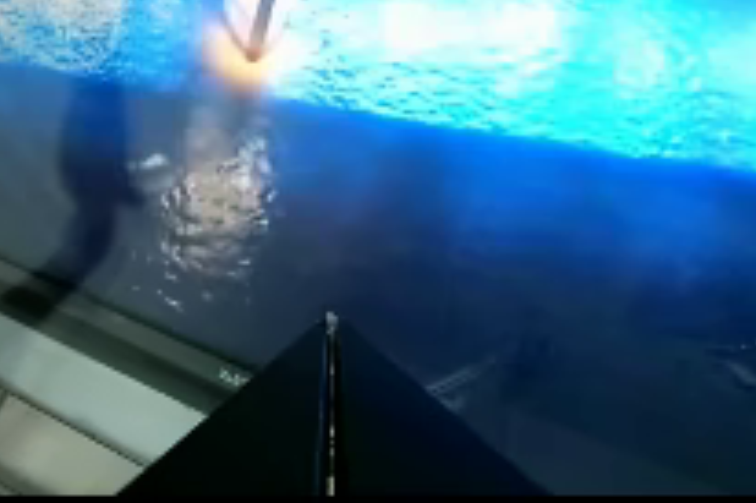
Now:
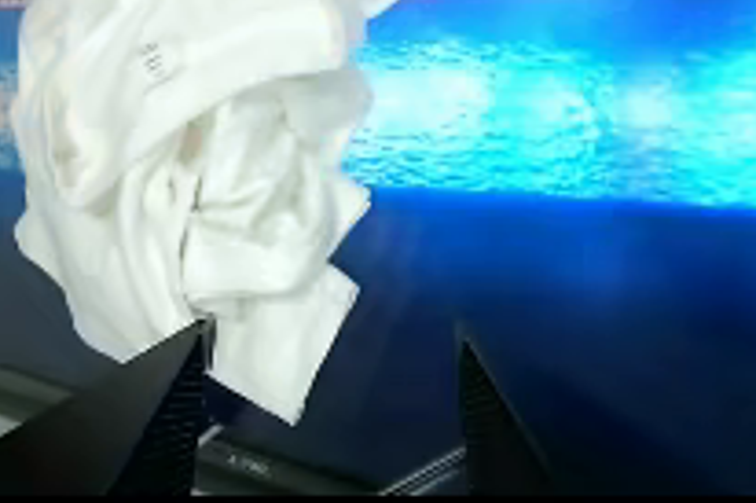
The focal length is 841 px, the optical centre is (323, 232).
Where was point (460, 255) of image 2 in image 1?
[510, 198]
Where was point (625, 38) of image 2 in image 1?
out of view
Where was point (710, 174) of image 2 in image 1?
out of view
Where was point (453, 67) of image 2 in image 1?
out of view
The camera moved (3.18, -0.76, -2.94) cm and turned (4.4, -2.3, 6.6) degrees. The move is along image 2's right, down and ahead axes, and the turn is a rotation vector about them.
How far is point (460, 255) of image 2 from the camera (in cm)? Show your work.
Match in image 1: (510, 198)
Lens distortion: small
With the camera's turn undone = (510, 198) rotated by (-4.4, 2.3, -6.6) degrees = (544, 239)
Shift in x = 544 - 460 = 84 px
Pixels from centre = 544 - 323 = 221 px
Depth = (focal length * move right - pixels from centre * move ahead) / shift = (841 * 3.18 - 221 * (-2.94)) / 84 = (2674.38 - (-649.74)) / 84 = 3324.12 / 84 = 39.6 cm
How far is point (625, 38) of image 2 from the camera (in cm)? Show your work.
Match in image 1: out of view, so can't triangulate
Depth by eye: about 35.5 cm
